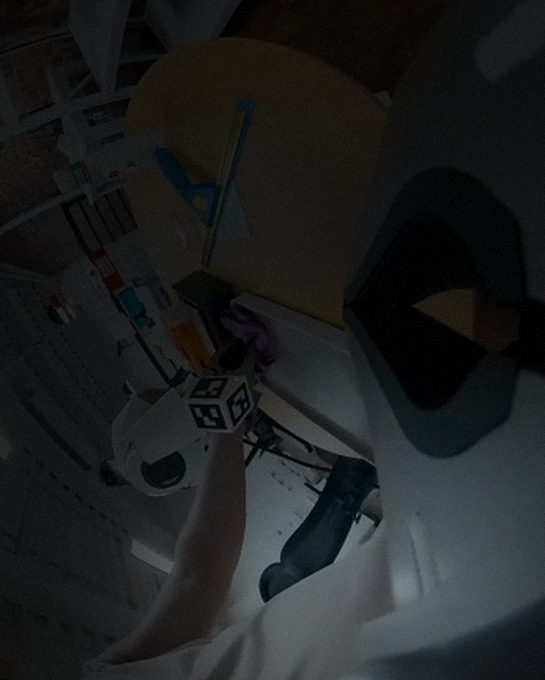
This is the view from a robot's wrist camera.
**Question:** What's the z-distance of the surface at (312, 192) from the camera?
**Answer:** About 188mm.

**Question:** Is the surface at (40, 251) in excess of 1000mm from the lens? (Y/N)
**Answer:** Y.

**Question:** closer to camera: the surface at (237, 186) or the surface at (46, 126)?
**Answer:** The surface at (237, 186).

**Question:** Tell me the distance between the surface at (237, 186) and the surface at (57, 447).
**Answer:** About 3061mm.

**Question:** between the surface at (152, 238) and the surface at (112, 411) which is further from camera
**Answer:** The surface at (112, 411).

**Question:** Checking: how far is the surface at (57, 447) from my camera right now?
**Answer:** About 1860mm.

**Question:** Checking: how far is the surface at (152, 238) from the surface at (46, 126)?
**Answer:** About 1691mm.

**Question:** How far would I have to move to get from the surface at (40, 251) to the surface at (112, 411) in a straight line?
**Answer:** About 2984mm.

